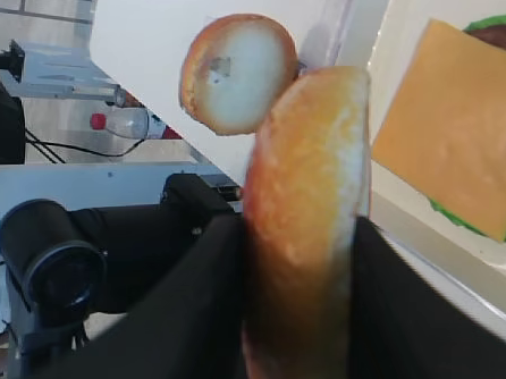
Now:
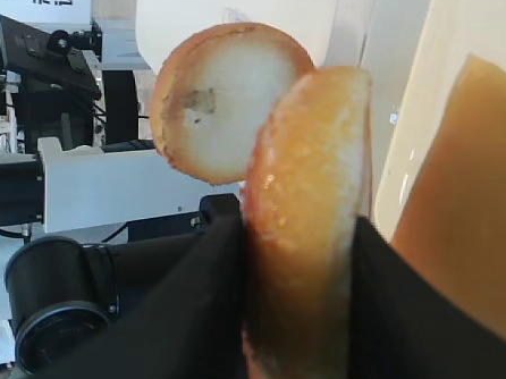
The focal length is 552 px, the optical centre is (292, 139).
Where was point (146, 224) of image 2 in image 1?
hidden
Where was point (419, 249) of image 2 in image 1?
[396, 135]
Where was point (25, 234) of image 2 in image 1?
out of view
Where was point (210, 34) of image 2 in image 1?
[232, 18]
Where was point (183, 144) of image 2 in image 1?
[205, 98]
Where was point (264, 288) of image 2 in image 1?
on the gripper
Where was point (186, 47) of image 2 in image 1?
[216, 25]
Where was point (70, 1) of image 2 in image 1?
out of view
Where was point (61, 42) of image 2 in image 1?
out of view
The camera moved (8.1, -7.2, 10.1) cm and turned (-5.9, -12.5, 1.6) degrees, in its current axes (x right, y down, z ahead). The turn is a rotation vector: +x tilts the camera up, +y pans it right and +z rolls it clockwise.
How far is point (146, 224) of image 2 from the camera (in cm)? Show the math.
Same point in image 1: hidden, so can't triangulate
Depth by eye ≈ 94.0 cm
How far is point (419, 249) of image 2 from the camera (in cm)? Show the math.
Same point in image 1: (396, 135)
Lens distortion: small
Without the rotation = (396, 135) rotated by (5.9, 12.5, -1.6) degrees = (529, 71)
Shift in y = 71 - 249 = -178 px
Pixels from centre = 71 - 139 = -68 px
Depth = (focal length × move down - pixels from centre × move ahead) / shift = (552 × (-7.2) - (-68) × 10.1) / (-178) = (-3974.4 - (-686.8)) / (-178) = -3287.6 / (-178) = 18.5 cm
